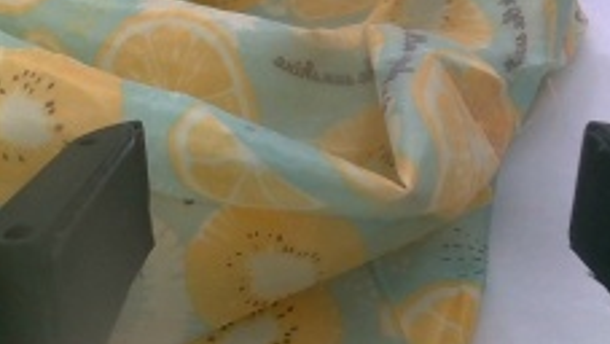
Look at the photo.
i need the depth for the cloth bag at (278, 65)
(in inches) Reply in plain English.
Around 5.5 in.
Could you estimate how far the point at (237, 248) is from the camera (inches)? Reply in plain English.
Close to 5.7 in.
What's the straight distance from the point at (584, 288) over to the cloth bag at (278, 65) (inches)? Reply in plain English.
My estimate is 4.5 in.
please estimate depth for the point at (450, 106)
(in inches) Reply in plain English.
Approximately 5.3 in.
